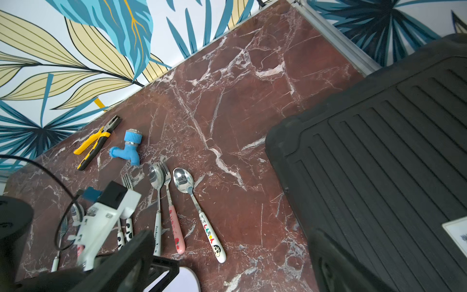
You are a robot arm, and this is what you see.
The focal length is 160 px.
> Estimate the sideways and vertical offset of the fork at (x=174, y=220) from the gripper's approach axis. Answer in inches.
The sideways and vertical offset from the gripper's axis to the fork at (x=174, y=220) is 4.3 inches left and 6.8 inches down.
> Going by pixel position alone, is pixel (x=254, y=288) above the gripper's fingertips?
No.
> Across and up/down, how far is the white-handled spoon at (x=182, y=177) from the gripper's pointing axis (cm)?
The alignment correction needed for the white-handled spoon at (x=182, y=177) in the tool frame is 9.6 centimeters left and 11.1 centimeters down.
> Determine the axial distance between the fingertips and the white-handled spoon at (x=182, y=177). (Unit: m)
Along where the gripper points, the separation between its tips and the white-handled spoon at (x=182, y=177) is 0.199 meters.
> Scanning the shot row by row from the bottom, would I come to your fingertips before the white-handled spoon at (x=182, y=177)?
Yes.
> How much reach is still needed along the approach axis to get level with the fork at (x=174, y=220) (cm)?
The forward offset of the fork at (x=174, y=220) from the gripper's fingertips along the gripper's pointing direction is 15.6 centimeters.
